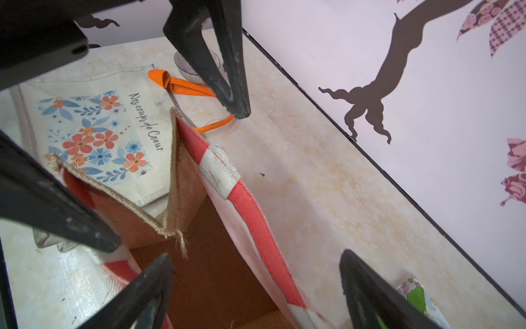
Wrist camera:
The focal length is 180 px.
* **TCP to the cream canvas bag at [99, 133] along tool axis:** 293 millimetres
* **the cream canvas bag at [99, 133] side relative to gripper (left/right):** left
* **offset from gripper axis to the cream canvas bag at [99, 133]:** left: 324 millimetres, down: 40 millimetres
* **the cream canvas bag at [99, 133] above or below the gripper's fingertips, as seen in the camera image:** above
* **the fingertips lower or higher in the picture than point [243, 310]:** higher
